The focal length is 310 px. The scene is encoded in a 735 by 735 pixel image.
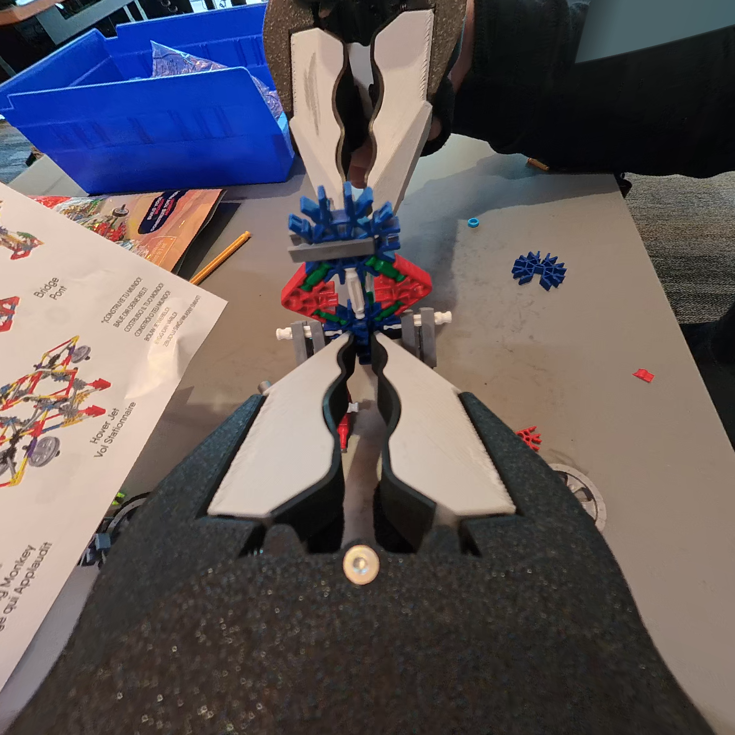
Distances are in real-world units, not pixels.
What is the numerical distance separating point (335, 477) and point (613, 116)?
352 millimetres

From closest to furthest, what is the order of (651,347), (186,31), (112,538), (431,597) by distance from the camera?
(431,597) → (112,538) → (651,347) → (186,31)

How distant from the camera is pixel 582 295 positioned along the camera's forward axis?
0.23 m

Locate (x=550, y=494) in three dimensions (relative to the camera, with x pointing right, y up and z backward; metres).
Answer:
(0.039, -0.027, -0.066)

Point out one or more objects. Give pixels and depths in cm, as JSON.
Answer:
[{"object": "model", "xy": [356, 286], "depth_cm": 12.1}, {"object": "blue bin", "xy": [159, 131], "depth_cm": 31.2}, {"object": "instruction sheet", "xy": [99, 358], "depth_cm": 11.7}, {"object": "loose blue connector", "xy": [539, 270], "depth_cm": 24.1}, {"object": "table", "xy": [517, 358], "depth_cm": 21.0}]

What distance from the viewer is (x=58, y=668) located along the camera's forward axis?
4.4 centimetres

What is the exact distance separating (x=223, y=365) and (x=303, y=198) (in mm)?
165

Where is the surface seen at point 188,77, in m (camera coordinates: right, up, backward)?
(-0.154, 0.251, -0.266)

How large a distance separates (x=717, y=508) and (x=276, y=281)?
319 millimetres

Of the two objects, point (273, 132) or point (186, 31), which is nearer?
point (273, 132)

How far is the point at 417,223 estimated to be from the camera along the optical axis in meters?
0.29

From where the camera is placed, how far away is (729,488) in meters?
0.16

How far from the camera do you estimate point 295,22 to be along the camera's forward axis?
0.465 feet

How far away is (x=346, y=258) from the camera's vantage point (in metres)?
0.12

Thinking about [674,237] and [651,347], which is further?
[674,237]

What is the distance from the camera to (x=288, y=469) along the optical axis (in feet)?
0.24

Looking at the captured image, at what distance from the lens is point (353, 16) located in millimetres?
143

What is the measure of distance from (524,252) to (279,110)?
34.9 centimetres
